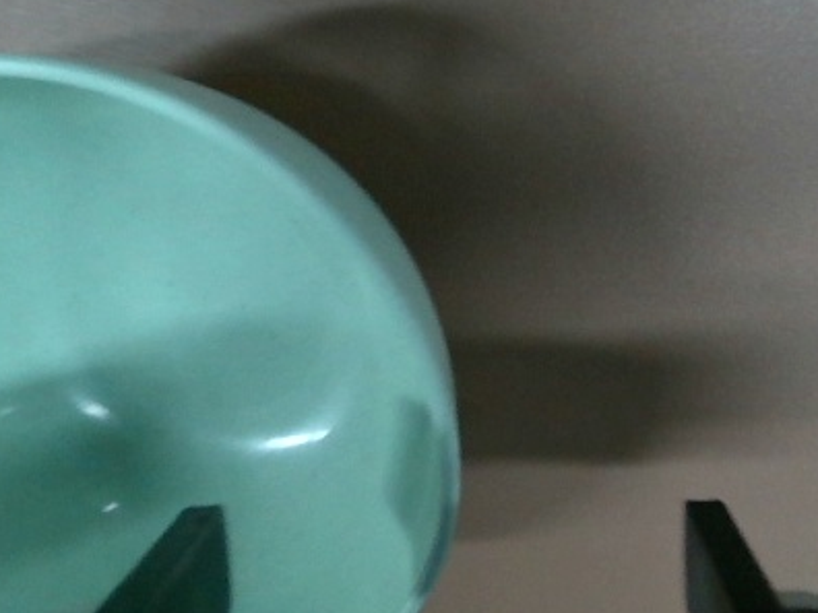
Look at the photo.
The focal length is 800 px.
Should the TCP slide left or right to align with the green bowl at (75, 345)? left
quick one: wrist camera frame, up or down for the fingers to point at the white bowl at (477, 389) White bowl not found
